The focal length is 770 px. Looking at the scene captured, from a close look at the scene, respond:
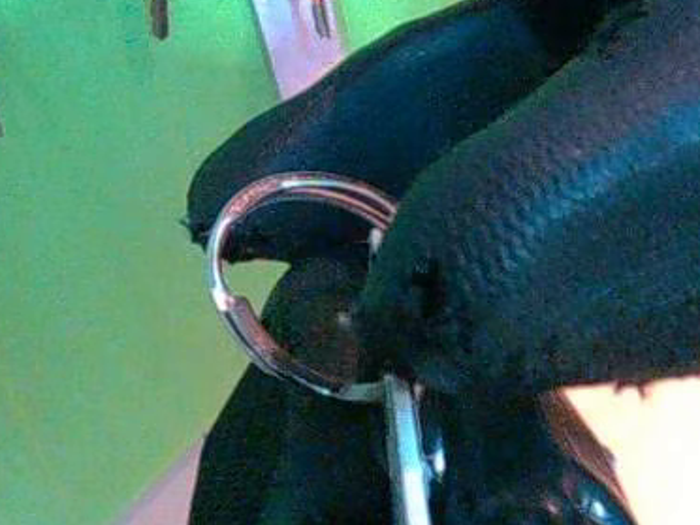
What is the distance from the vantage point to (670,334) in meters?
0.066

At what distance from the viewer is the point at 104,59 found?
0.935 feet

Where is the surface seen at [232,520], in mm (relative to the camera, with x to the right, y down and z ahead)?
(-10, 22, 65)

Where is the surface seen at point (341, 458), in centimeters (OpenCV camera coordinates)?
(-0.1, 1.7, 6.8)

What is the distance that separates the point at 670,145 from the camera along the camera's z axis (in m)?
0.057

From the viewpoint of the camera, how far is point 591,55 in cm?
6.8

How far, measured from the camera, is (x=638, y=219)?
0.058 meters

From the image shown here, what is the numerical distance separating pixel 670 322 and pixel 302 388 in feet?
0.106

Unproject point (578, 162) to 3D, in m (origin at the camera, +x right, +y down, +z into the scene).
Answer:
(0.017, -0.008, 0.058)

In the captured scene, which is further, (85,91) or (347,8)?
(347,8)

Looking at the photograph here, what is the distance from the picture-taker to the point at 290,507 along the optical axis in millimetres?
63

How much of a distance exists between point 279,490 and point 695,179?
4.1cm

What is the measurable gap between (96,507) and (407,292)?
35.2 cm

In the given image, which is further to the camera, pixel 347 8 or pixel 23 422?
pixel 347 8

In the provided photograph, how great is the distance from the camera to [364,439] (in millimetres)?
70

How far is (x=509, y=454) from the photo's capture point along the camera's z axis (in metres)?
0.067

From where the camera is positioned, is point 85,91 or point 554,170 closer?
point 554,170

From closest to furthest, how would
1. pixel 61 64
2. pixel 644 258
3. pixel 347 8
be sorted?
pixel 644 258, pixel 61 64, pixel 347 8

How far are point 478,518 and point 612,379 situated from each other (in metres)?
0.016

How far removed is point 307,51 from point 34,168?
0.539 feet

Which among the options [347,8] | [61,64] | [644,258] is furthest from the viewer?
[347,8]

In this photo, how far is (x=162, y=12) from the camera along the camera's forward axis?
0.301 meters

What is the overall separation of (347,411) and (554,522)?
0.020 m
